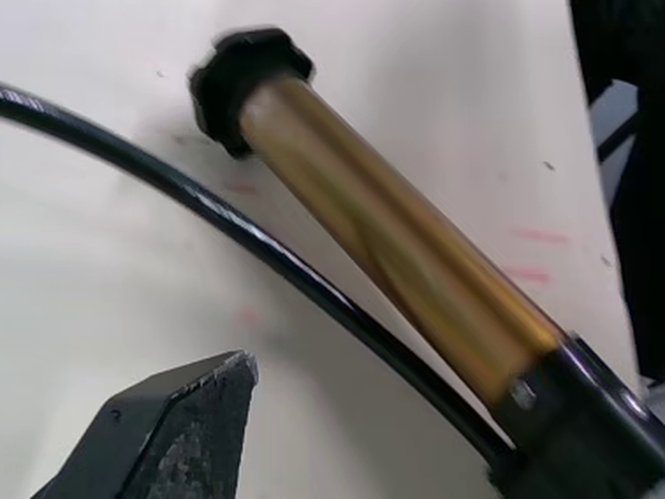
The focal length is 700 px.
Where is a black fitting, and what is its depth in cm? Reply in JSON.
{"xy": [250, 57], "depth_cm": 21.3}
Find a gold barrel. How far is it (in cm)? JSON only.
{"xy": [442, 283], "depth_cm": 17.8}
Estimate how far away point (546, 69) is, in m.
0.309
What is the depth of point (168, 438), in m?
0.071
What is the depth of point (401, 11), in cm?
31.0
